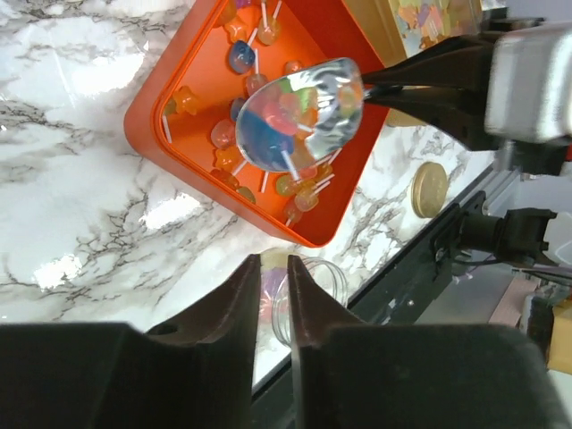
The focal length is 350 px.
Is the square orange tray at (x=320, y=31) on the left or right of the gripper as seen in the photo?
=> right
Can you tell how far the square orange tray is from the camera? (in inches) Roughly is fine. Just the number.
=> 13
